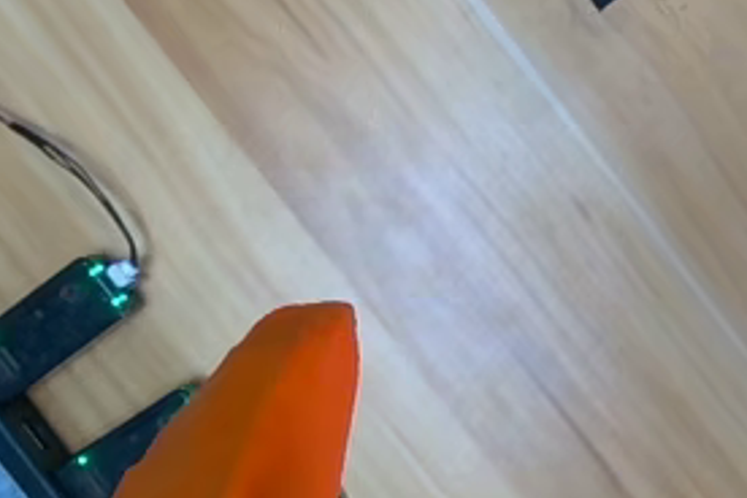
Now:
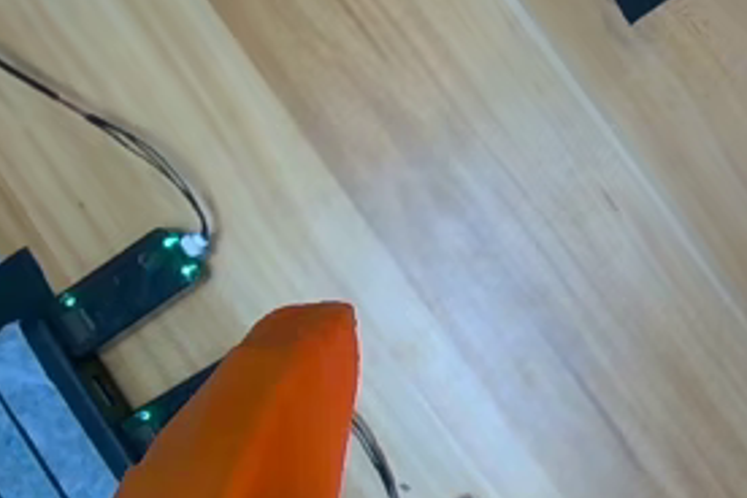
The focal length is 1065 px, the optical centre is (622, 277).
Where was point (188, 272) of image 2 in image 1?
[118, 303]
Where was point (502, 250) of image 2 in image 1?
[465, 266]
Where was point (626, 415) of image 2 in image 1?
[608, 439]
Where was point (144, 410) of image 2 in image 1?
[82, 454]
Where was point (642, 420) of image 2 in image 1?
[626, 444]
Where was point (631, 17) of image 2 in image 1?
[600, 3]
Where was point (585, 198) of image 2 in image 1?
[556, 207]
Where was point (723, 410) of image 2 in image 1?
[713, 430]
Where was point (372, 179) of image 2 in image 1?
[317, 193]
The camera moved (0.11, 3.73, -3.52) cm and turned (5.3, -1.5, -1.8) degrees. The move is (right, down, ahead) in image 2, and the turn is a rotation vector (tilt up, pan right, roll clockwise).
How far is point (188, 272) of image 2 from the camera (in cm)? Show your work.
In image 1: (118, 303)
Lens distortion: small
With the camera's turn undone = (118, 303) rotated by (-5.3, 1.5, 1.8) degrees = (147, 386)
Shift in y = 386 - 272 = 114 px
Pixels from centre = 386 - 277 = 109 px
Depth = (focal length × move down - pixels from centre × move ahead) / shift = (1065 × 3.73 - 109 × (-3.52)) / 114 = (3972.45 - (-383.68)) / 114 = 4356.13 / 114 = 38.2 cm
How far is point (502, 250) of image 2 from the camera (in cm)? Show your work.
In image 1: (465, 266)
Lens distortion: small
With the camera's turn undone = (465, 266) rotated by (-5.3, 1.5, 1.8) degrees = (492, 360)
Shift in y = 360 - 250 = 110 px
Pixels from centre = 360 - 277 = 83 px
Depth = (focal length × move down - pixels from centre × move ahead) / shift = (1065 × 3.73 - 83 × (-3.52)) / 110 = (3972.45 - (-292.16)) / 110 = 4264.61 / 110 = 38.8 cm
